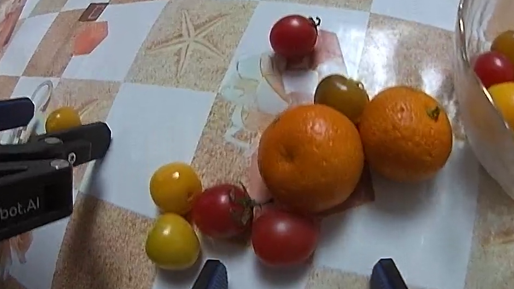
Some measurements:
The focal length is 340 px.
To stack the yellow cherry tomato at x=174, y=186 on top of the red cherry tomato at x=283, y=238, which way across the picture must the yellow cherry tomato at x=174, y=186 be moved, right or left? Right.
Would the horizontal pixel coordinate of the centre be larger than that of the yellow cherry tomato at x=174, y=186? Yes.
